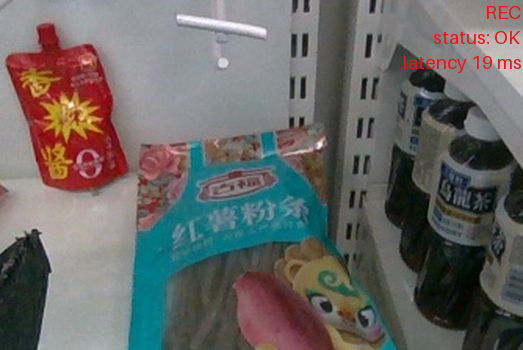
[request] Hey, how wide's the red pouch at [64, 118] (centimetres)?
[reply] 9.1
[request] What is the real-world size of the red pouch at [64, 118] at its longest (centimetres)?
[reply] 17.6
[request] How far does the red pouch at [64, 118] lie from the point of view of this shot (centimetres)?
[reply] 63.9
